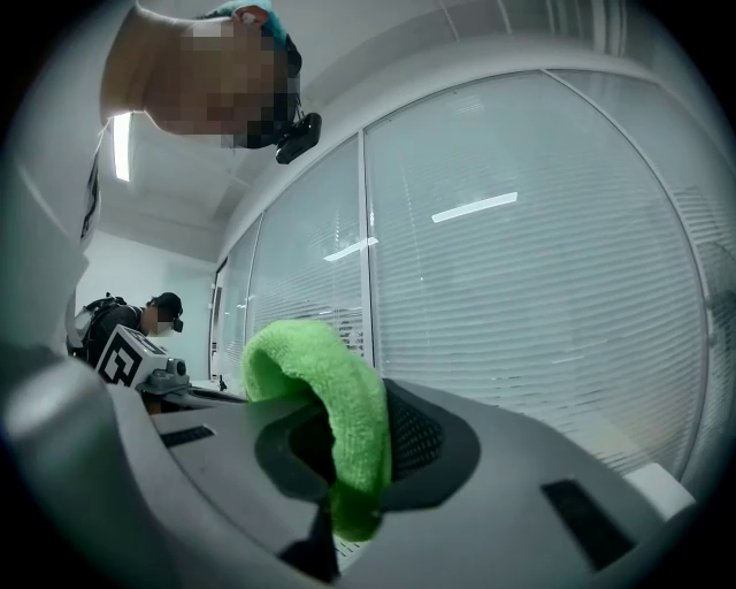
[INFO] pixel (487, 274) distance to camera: 0.379 m.
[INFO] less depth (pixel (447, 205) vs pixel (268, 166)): Pixel (447, 205).
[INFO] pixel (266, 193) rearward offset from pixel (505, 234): 1.039 m.
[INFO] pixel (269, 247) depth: 1.090 m.
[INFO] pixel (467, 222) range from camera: 0.421 m.
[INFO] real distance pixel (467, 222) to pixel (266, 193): 1.786 m.
